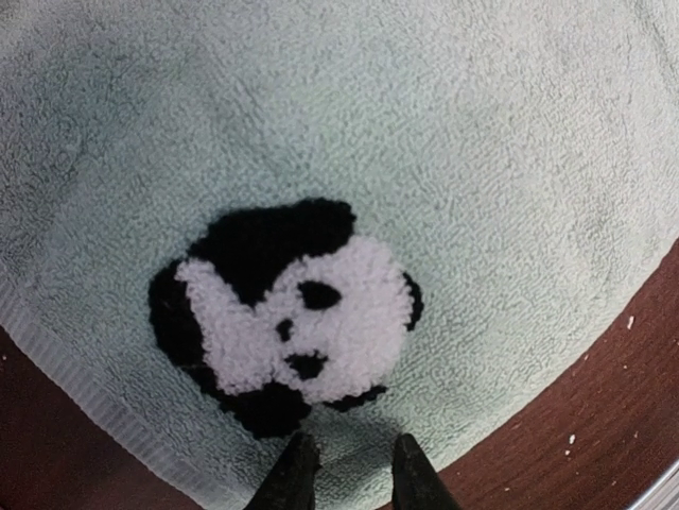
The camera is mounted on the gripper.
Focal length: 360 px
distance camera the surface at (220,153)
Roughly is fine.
8 cm
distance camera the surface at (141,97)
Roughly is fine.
7 cm
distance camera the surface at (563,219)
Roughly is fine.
9 cm
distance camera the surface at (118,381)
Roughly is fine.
8 cm
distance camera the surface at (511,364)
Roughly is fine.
10 cm
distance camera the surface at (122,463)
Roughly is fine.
9 cm
